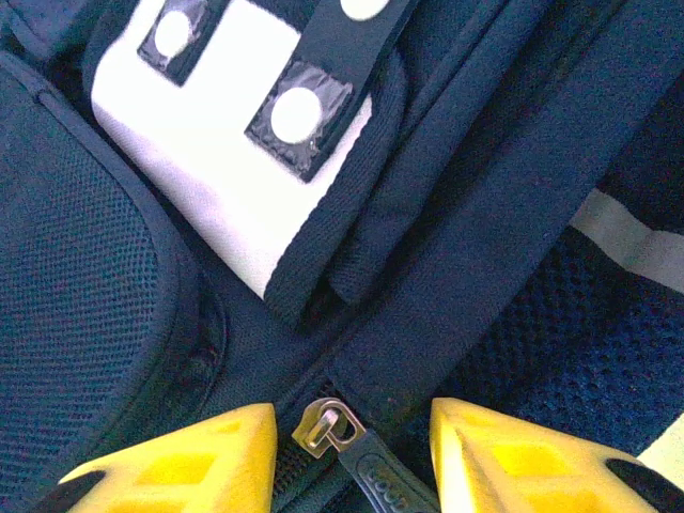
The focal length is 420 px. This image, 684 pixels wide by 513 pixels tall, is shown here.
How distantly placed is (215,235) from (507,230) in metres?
0.076

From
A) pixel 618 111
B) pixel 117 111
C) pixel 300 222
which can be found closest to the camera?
pixel 618 111

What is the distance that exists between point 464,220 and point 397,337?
2.9 cm

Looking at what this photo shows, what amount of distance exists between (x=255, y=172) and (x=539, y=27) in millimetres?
73

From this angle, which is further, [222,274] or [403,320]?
[222,274]

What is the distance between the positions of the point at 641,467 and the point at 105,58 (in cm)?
18.0

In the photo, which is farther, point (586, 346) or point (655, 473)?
point (586, 346)

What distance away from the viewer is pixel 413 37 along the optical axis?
95mm

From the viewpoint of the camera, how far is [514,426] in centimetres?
7.4

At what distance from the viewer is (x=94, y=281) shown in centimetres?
11.2

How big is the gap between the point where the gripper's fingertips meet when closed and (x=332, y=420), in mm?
5

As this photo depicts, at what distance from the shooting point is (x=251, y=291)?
11.3 centimetres

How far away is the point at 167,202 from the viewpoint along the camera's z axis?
129 millimetres

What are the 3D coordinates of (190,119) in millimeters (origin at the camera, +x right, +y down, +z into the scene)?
(-45, -41, 122)

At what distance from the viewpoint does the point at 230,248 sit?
0.114 meters

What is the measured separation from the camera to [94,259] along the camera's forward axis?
0.114 meters

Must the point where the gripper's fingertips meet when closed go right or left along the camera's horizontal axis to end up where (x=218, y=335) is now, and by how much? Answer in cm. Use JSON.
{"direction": "left", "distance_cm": 3.5}

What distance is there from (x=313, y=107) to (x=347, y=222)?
0.031 metres

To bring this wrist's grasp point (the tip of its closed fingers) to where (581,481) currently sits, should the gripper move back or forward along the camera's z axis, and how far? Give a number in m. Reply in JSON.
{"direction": "back", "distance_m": 0.035}

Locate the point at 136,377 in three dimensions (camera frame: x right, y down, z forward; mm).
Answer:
(-51, 29, 100)

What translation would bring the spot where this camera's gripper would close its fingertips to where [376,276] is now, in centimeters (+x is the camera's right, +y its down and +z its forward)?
(0.6, -3.2, 0.5)

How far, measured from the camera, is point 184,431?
0.253 feet

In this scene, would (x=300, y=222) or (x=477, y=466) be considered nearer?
(x=477, y=466)

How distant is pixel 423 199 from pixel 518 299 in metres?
0.034

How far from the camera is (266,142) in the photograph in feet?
0.355

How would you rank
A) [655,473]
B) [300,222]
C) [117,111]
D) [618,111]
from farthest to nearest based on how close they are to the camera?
1. [117,111]
2. [300,222]
3. [618,111]
4. [655,473]

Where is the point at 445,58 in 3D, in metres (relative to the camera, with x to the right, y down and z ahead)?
(0.022, -0.043, 0.090)
